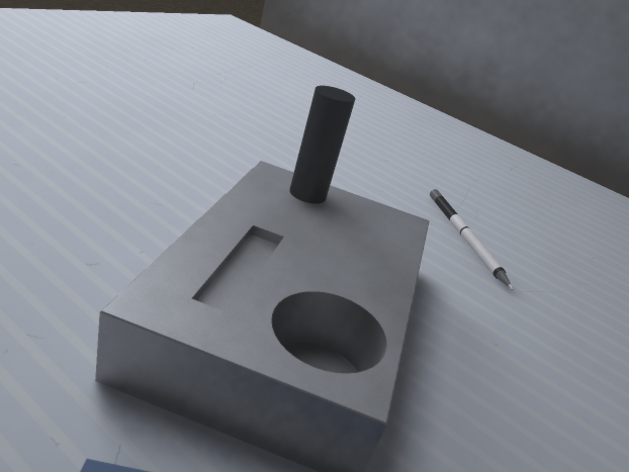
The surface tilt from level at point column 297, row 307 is 90°.
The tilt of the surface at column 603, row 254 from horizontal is 0°.
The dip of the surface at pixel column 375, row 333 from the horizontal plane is 90°.
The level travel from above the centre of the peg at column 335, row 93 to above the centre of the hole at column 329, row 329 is 11cm.
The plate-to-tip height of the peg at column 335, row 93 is 6cm.
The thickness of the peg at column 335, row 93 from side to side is 2cm.
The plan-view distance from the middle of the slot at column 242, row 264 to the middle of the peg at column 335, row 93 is 8cm.
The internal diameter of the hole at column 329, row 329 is 5cm.
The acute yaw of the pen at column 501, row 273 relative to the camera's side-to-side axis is 76°.
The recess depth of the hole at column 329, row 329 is 3cm.
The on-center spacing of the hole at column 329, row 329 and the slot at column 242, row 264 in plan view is 5cm.
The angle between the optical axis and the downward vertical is 60°.
